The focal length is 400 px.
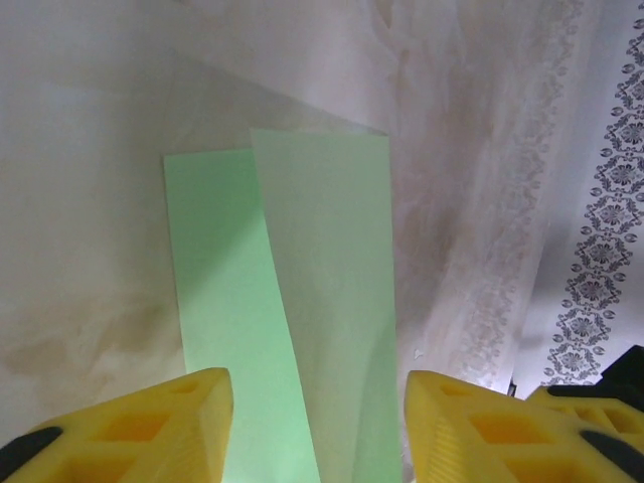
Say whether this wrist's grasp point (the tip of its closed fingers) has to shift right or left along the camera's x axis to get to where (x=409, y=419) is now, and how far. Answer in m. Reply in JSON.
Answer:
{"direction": "right", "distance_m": 0.021}

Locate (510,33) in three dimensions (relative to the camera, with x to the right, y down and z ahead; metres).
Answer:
(0.125, -0.135, 0.251)

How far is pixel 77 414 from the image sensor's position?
0.227 feet

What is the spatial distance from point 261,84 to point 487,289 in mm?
312

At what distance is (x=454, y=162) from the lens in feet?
0.73

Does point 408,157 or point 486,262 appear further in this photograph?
point 486,262

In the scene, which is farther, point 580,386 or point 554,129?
point 554,129

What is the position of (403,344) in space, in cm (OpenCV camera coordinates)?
(4.9, 5.6, 22.0)

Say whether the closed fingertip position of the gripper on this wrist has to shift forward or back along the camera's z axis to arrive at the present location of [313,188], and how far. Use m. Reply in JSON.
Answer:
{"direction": "forward", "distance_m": 0.033}

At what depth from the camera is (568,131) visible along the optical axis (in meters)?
0.52

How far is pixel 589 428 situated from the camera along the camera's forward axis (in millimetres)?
65

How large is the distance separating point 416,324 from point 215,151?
0.17 m

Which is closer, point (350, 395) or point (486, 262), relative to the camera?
point (350, 395)

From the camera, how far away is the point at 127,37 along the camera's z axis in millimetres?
75

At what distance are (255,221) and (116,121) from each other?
0.147 ft

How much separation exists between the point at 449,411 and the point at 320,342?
0.262 feet

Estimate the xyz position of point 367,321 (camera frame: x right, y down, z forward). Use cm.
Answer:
(2.3, 3.3, 17.3)

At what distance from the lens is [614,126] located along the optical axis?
1.895ft

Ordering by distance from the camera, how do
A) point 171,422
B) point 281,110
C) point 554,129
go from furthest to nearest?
point 554,129
point 281,110
point 171,422

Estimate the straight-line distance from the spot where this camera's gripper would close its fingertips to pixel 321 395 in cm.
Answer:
6.7

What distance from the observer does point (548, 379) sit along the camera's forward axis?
2.116 feet

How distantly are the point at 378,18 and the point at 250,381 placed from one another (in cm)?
12.9

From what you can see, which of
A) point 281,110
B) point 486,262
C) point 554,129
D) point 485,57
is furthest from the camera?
point 554,129

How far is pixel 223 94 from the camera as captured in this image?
0.309 feet

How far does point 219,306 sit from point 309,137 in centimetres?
5.7

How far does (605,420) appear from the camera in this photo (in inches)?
5.98

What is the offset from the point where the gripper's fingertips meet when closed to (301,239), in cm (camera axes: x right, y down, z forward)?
(-0.5, -3.6, 3.2)
